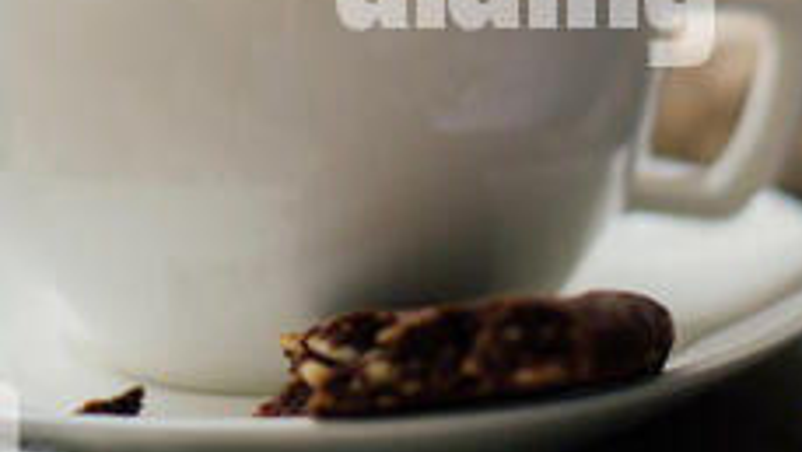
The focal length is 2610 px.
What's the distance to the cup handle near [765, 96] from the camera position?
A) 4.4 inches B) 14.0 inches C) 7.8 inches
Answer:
B)
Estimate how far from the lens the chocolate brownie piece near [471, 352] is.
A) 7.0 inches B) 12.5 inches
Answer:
B)
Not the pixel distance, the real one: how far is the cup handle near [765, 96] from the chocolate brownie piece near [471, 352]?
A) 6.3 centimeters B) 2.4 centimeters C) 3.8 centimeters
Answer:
A)
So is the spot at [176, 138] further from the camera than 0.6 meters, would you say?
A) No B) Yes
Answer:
A)
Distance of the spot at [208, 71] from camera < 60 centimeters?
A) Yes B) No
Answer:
A)
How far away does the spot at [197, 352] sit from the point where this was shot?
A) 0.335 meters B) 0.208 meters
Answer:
A)
